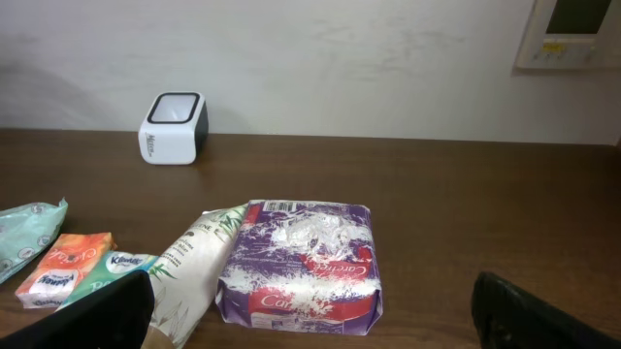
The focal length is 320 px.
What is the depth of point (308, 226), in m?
0.290
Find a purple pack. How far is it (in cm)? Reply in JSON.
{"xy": [301, 286], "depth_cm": 23.9}
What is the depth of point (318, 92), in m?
0.590
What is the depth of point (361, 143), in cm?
60.6
